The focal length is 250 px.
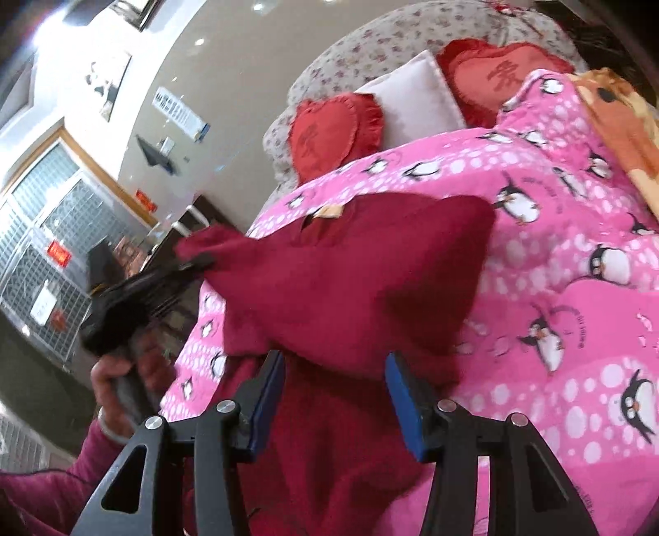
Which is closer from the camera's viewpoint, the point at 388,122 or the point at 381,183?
the point at 381,183

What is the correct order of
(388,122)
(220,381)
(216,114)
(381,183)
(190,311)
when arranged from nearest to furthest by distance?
(381,183), (220,381), (388,122), (216,114), (190,311)

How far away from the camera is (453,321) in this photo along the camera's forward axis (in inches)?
6.58

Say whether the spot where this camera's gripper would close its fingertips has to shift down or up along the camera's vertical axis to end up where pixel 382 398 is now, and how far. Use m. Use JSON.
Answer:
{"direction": "down", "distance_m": 0.049}

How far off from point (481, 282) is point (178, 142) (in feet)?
6.37

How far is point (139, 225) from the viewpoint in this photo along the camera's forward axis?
196.0cm

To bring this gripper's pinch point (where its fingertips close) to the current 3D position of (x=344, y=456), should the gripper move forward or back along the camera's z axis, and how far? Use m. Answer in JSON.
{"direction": "forward", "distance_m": 0.044}

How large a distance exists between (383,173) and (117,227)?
8.676ft

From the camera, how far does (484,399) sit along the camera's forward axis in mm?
142

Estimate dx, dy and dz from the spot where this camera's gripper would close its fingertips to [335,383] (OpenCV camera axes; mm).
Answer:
(2, 48, 96)

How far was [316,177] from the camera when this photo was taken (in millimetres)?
719

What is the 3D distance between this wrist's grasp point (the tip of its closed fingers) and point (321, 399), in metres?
0.11

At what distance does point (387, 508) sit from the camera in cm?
13.4

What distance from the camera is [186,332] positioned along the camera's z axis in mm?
2148

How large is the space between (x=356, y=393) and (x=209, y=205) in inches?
77.14

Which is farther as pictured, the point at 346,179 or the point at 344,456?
the point at 346,179

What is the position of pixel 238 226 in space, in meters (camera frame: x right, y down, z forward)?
(-0.741, -0.534, 1.895)

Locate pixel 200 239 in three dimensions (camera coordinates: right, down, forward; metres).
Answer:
(-0.158, -0.065, 0.274)

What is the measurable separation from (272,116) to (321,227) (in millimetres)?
1195

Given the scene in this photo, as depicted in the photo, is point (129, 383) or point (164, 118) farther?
point (164, 118)

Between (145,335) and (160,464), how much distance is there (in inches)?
8.68

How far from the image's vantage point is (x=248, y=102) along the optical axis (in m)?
1.04

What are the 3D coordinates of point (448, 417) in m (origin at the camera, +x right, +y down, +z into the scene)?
(0.037, 0.039, 0.067)

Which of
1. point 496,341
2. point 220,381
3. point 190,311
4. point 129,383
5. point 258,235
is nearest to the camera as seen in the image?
point 496,341

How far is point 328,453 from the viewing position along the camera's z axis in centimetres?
18.1

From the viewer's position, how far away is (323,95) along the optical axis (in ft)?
2.31

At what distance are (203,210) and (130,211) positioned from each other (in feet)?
3.52
